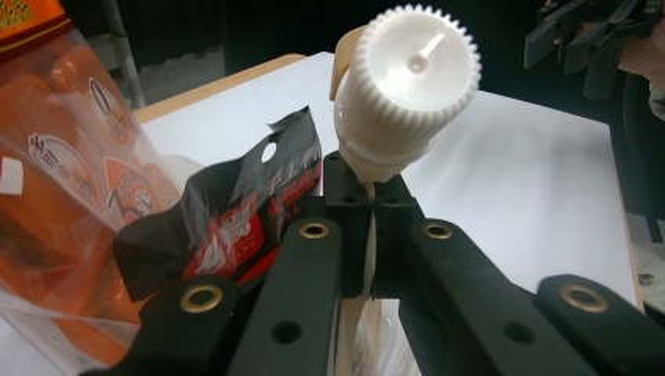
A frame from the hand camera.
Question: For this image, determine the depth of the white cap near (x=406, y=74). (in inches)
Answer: 3 in.

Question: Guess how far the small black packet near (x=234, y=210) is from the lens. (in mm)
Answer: 118 mm.

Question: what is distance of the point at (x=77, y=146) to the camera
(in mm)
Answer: 140 mm.

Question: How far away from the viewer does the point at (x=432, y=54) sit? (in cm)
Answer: 7 cm.

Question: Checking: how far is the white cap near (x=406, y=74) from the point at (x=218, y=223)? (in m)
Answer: 0.08 m.

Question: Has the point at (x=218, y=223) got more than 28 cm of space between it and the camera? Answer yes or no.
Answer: No.

